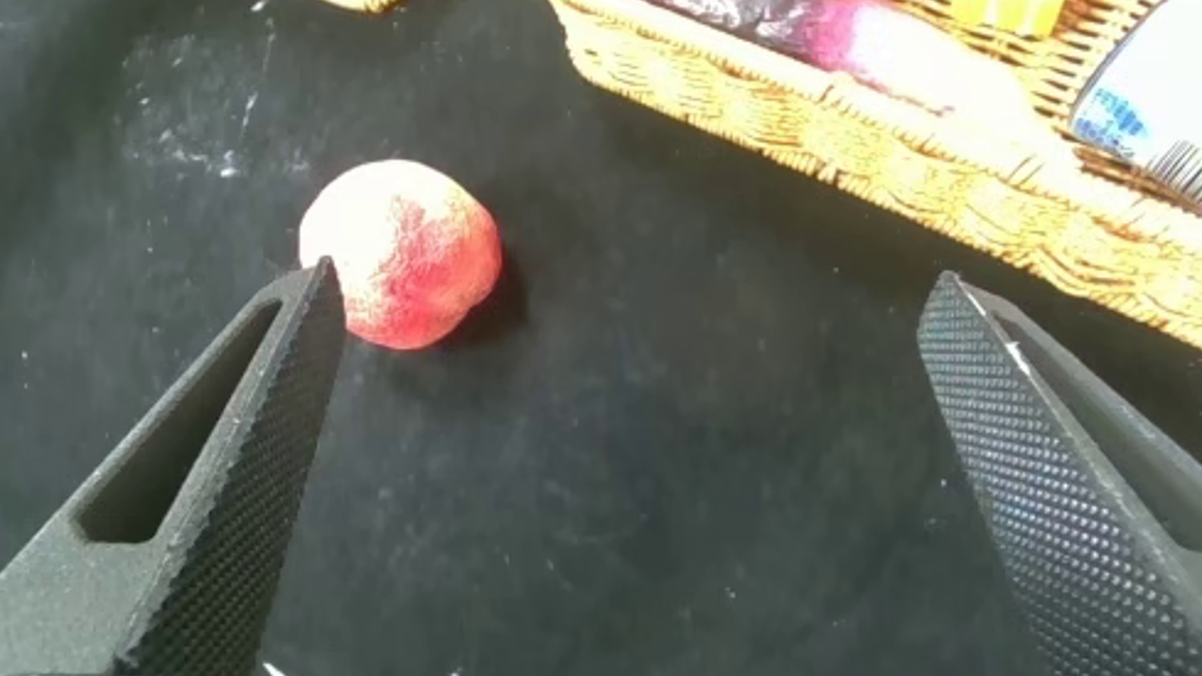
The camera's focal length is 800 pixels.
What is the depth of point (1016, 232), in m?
0.238
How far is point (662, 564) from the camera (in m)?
0.275
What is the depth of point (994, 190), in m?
0.224
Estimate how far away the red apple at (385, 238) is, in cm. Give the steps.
True size ≈ 6.8 cm
Edge pixels: (330, 183), (464, 316)
Apparent size = √((464 - 330)² + (316 - 183)²) = 189 px
Depth = focal length × true size / apparent size = 800 × 6.8 / 189 = 28.8 cm
